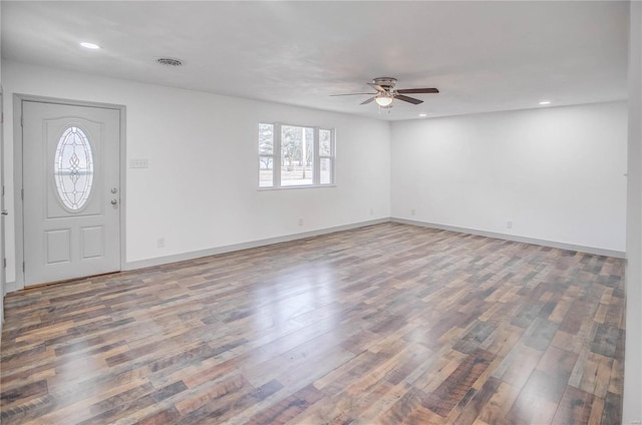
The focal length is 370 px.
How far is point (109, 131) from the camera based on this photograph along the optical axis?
463 centimetres

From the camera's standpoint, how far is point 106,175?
15.2ft

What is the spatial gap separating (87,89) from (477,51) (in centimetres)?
436

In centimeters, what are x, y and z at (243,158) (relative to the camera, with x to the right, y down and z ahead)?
(-128, -88, 602)

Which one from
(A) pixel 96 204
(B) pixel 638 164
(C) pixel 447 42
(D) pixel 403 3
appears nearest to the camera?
(B) pixel 638 164

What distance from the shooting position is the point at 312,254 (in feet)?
19.2

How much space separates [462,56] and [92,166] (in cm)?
441

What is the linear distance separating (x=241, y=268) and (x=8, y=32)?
3364 mm

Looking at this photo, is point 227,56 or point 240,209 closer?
point 227,56

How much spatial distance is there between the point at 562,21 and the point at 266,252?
470cm

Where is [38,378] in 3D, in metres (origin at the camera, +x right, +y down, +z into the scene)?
(-1.88, 1.11, 2.44)

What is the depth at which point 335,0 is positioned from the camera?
2.36 m

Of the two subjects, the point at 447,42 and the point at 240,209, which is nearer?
the point at 447,42

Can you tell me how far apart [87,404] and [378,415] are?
173 cm

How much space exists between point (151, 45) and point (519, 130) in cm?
623

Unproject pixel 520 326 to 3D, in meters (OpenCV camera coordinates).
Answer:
(1.79, 1.02, 3.29)

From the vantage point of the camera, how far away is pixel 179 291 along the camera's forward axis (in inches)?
162

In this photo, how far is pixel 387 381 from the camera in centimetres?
244

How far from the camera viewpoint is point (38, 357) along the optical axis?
2.70m

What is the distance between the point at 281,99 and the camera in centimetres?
591

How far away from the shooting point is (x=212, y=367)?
2600 mm

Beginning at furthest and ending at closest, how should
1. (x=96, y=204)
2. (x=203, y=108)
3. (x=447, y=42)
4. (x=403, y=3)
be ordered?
(x=203, y=108) > (x=96, y=204) > (x=447, y=42) > (x=403, y=3)

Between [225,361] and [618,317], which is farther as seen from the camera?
[618,317]
